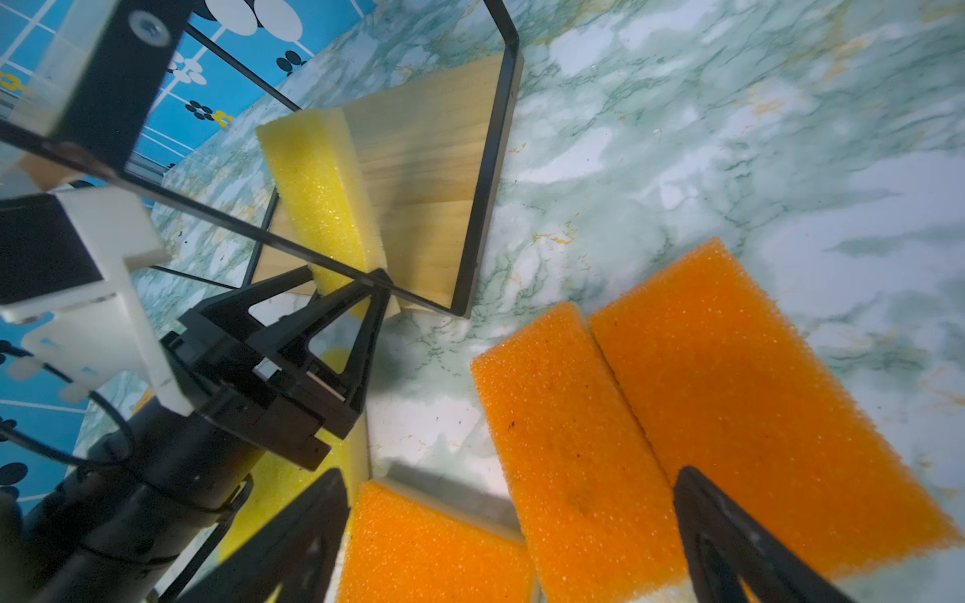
After the orange rectangular foam sponge at x=591, y=495 and the placed yellow sponge at x=306, y=141 trade places, the placed yellow sponge at x=306, y=141 ends up on which side of where it started in the image, left or right? Right.
Is the placed yellow sponge at x=306, y=141 closest to the right or left edge of the photo? Left.
